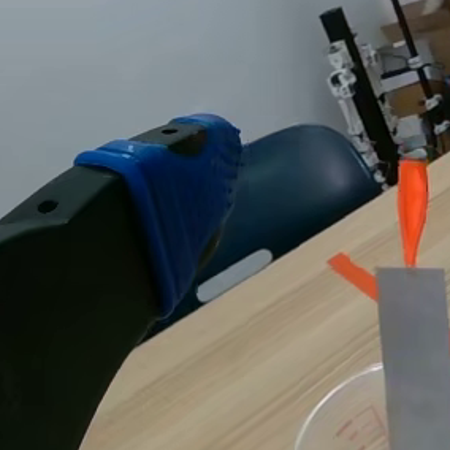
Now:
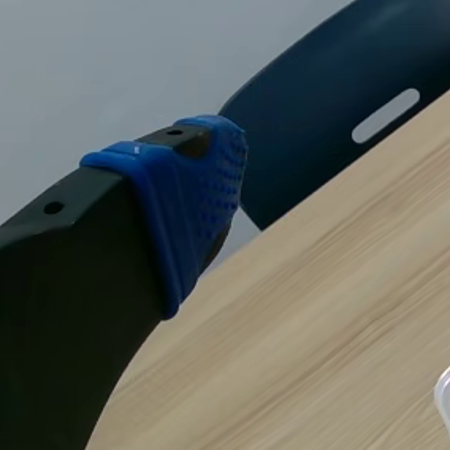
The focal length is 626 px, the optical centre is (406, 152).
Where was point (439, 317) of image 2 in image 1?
out of view
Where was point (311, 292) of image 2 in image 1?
[118, 449]
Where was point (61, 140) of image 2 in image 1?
out of view
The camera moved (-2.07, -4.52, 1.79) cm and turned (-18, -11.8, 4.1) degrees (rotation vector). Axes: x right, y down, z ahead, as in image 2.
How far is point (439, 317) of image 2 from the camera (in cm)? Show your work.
Match in image 1: out of view, so can't triangulate
Estimated depth: about 46.1 cm
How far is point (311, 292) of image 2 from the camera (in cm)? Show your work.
Match in image 1: (118, 449)
Lens distortion: too large to triangulate
Estimated depth: about 55.2 cm
